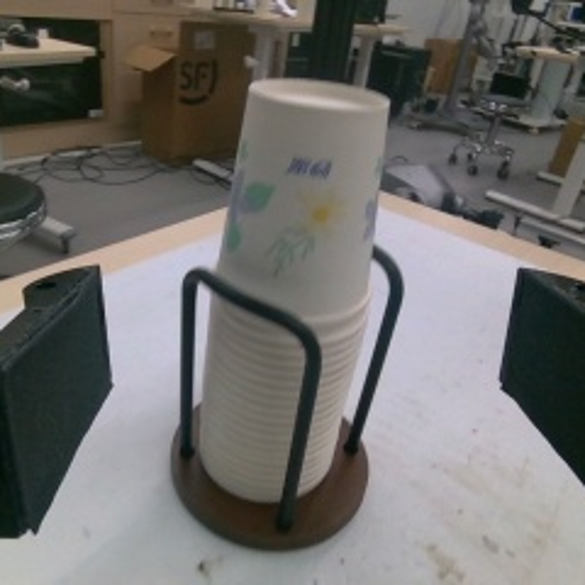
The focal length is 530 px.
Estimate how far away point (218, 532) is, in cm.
25.0
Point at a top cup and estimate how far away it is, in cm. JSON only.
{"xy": [296, 252], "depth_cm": 19.7}
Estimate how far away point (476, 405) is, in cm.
35.7
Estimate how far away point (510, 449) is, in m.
0.325
